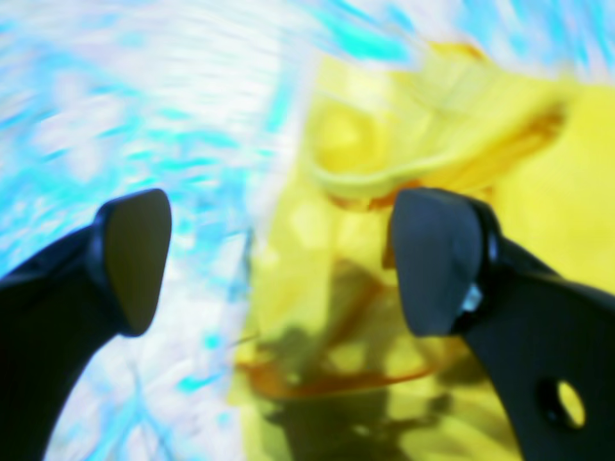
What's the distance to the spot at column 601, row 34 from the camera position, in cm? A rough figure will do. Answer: approx. 18 cm
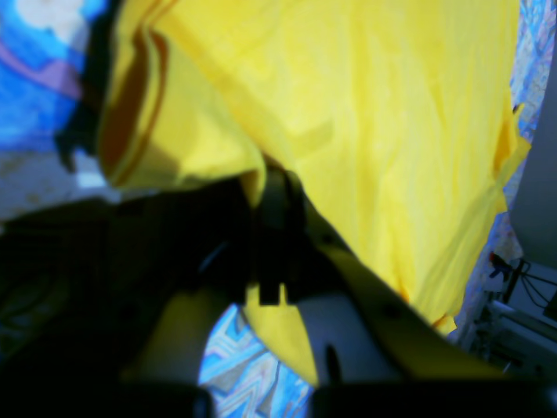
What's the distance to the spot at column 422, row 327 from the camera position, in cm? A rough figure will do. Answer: approx. 6 cm
